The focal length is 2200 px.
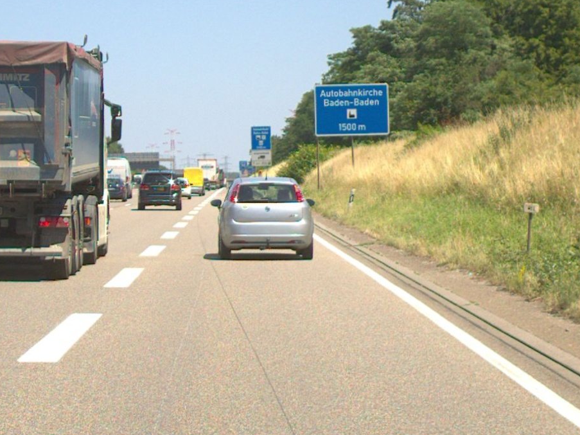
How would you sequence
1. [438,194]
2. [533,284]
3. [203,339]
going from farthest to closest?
[438,194] > [533,284] > [203,339]

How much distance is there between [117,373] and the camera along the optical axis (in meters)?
16.6

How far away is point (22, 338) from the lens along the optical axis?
19893 millimetres

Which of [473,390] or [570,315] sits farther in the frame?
[570,315]

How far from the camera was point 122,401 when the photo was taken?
48.1ft

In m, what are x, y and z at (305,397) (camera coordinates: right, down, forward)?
(0.10, 1.22, 15.04)

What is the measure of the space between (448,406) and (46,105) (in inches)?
608

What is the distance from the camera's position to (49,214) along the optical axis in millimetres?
29842

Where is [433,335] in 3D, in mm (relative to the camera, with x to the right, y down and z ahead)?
(1352, 1097, 20803)

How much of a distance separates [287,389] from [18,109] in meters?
14.2

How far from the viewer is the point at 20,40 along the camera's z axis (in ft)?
95.3

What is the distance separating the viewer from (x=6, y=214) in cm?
2984

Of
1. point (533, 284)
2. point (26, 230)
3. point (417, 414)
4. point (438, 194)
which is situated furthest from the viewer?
point (438, 194)

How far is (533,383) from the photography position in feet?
53.0

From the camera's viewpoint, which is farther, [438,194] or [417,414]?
[438,194]

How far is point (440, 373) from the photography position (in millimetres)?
16877

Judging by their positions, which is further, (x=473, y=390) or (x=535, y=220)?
(x=535, y=220)

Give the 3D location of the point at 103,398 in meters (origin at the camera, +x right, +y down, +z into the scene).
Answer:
(-1.26, 1.21, 14.87)

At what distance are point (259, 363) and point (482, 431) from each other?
4642 mm

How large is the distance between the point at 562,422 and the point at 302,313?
10.2 meters

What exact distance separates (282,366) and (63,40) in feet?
41.1

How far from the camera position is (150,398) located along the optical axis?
14.9 m

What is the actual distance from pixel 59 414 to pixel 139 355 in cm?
460
